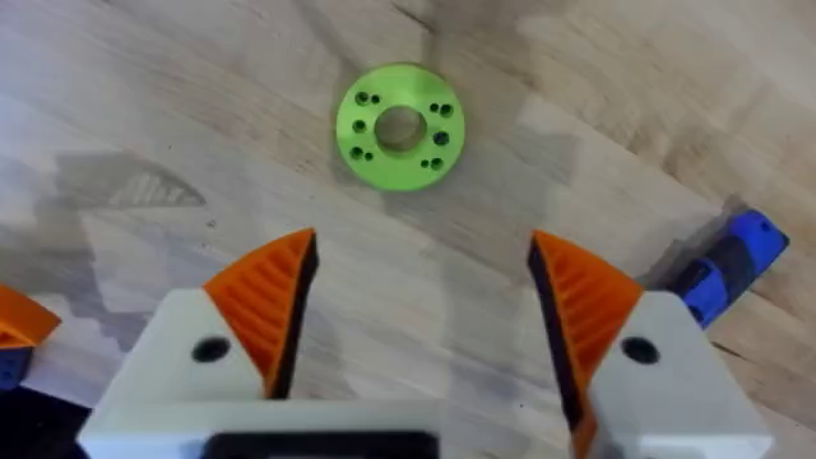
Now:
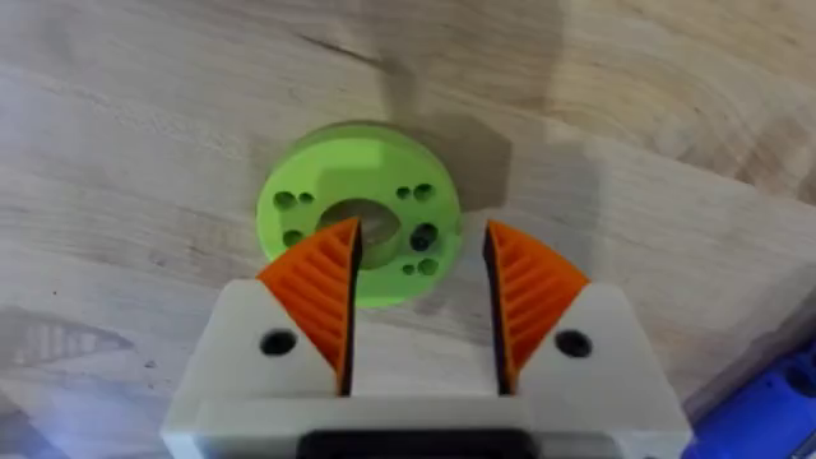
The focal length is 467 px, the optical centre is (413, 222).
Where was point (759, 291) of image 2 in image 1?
[638, 237]
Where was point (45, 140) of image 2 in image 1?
[215, 34]
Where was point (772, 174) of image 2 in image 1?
[647, 149]
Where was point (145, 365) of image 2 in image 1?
[208, 223]
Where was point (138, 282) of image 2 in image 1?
[232, 150]
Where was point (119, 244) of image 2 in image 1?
[232, 117]
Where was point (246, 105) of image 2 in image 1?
[350, 38]
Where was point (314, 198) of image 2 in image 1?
[379, 100]
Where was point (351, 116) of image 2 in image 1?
[410, 59]
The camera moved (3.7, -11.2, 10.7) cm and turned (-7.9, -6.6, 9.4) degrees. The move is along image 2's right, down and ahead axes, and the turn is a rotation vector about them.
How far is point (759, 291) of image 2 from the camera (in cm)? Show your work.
Same point in image 1: (638, 237)
Lens distortion: small
Corrected for the turn = (638, 237) rotated by (7.9, 6.6, -9.4) degrees = (705, 127)
Parallax in y = 127 − 291 = -164 px
Pixels from centre = 127 − 222 = -95 px
Depth = (focal length × move down − pixels from centre × move ahead) ÷ parallax = (467 × (-11.2) − (-95) × 10.7) ÷ (-164) = (-5230.4 − (-1016.5)) ÷ (-164) = -4213.9 ÷ (-164) = 25.7 cm
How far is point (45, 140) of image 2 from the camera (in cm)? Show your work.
Same point in image 1: (215, 34)
Lens distortion: small
Corrected for the turn = (215, 34) rotated by (7.9, 6.6, -9.4) degrees = (232, -2)
Parallax in x = 232 − 45 = 187 px
Pixels from centre = 232 − 413 = -181 px
Depth = (focal length × move right − pixels from centre × move ahead) ÷ parallax = (467 × 3.7 − (-181) × 10.7) ÷ 187 = (1727.9 − (-1936.7)) ÷ 187 = 3664.6 ÷ 187 = 19.6 cm
